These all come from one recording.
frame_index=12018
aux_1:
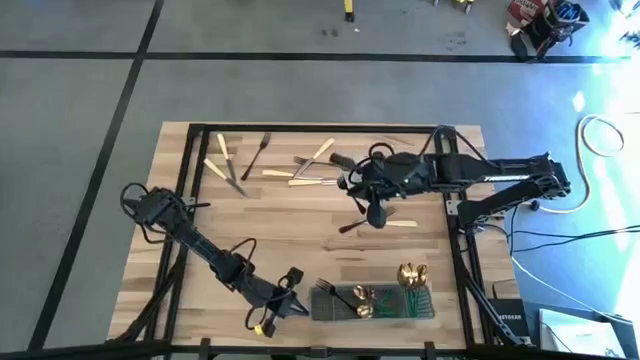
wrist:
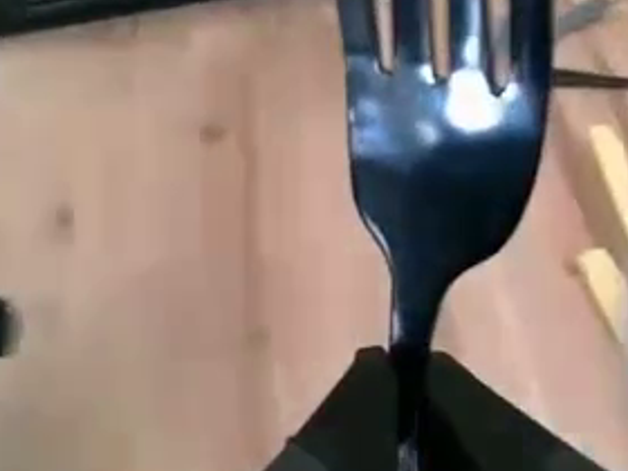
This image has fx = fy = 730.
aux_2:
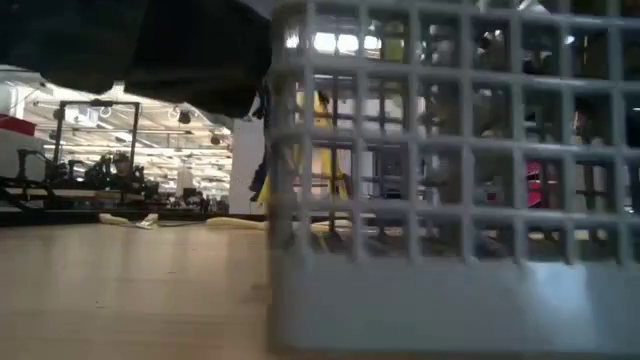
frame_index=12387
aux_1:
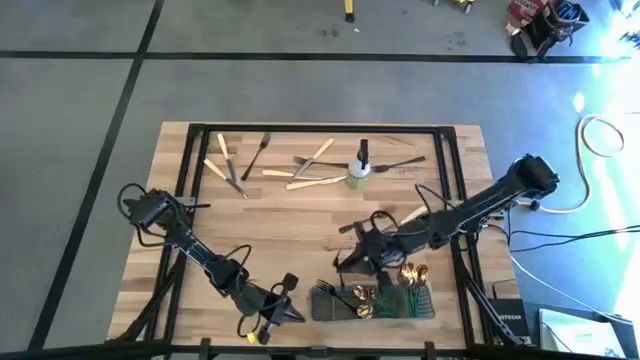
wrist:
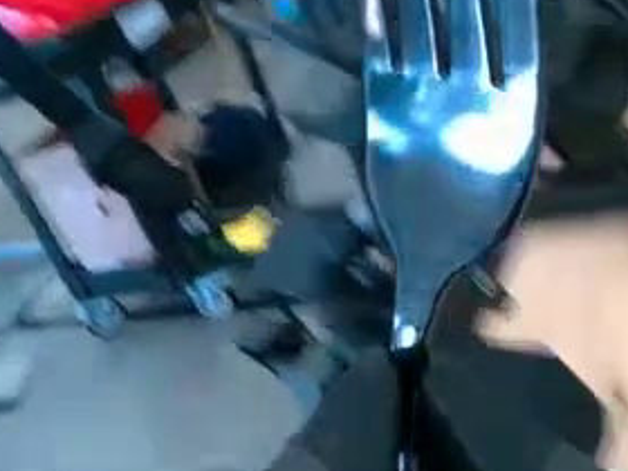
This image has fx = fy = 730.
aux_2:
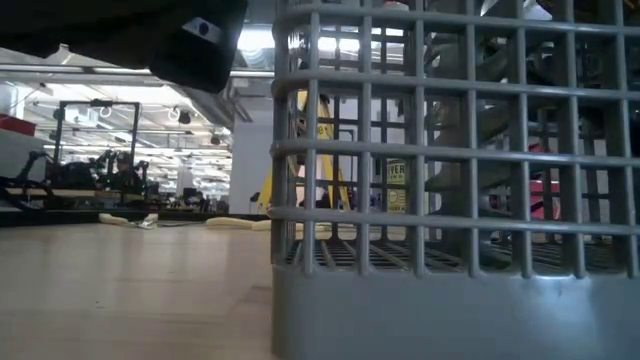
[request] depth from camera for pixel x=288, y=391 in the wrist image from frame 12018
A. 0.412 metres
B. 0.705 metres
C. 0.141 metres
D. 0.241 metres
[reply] A.
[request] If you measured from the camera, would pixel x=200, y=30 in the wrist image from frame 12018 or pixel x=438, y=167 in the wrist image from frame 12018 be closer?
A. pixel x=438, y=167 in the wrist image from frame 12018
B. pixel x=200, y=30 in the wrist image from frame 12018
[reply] A.
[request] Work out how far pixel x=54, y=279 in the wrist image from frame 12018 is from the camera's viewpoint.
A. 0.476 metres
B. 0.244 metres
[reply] A.
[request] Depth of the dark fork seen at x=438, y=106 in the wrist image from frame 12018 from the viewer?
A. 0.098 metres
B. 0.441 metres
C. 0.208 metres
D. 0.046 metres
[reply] A.
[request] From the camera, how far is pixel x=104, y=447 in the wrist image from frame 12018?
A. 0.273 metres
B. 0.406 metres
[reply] B.
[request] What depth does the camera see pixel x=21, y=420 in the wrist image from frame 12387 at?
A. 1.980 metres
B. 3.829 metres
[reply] A.
